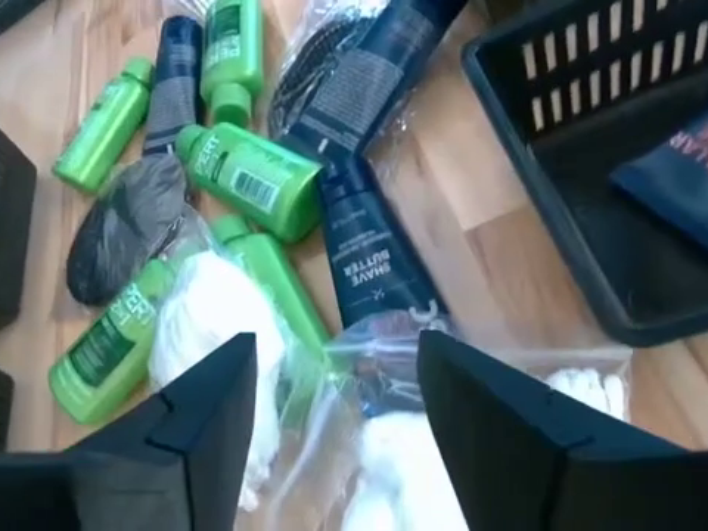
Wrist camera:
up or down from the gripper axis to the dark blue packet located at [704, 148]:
Up
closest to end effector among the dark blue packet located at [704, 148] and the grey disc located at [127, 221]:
The dark blue packet
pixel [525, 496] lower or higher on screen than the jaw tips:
Lower
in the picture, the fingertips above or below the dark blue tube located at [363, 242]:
Below
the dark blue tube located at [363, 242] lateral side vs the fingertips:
Right
